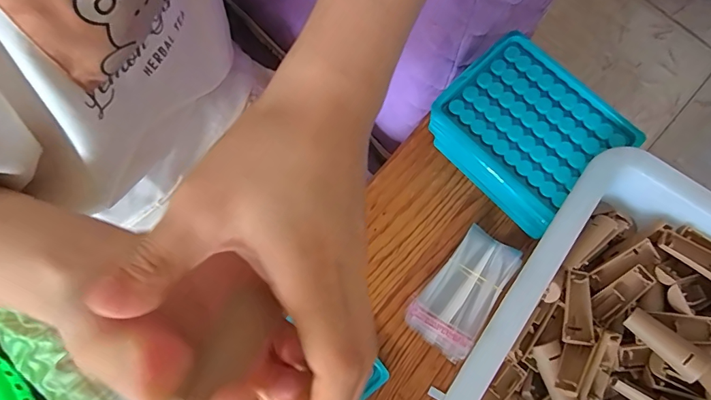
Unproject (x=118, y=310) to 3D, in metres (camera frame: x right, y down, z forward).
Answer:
(-0.075, 0.036, 0.150)

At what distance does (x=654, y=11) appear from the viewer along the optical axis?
97.8 centimetres

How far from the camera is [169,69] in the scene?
320 millimetres

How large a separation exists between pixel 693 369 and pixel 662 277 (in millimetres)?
59

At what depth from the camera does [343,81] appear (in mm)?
165

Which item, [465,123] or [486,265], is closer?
[465,123]

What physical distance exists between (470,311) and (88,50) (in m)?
0.32

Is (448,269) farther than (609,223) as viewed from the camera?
Yes

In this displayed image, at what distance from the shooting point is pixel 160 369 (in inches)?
5.54

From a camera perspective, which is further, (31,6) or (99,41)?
(99,41)

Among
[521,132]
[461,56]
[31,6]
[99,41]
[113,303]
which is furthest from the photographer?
[461,56]

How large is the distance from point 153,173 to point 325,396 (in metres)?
0.29

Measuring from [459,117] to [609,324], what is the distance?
0.600 ft

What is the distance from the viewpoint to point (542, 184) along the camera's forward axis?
0.30 metres

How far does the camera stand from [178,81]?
336 millimetres

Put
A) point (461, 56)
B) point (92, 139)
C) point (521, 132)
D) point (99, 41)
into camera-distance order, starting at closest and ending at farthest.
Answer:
point (99, 41) < point (92, 139) < point (521, 132) < point (461, 56)

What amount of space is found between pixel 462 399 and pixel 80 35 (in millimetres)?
290

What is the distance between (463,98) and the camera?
0.33 meters

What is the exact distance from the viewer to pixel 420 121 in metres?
0.44

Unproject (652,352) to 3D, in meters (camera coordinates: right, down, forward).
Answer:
(0.194, 0.099, 0.266)

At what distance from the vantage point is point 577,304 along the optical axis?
0.956ft

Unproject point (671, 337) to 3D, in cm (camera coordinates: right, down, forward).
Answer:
(20.2, 8.8, 26.0)

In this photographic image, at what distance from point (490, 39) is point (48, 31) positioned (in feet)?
1.00
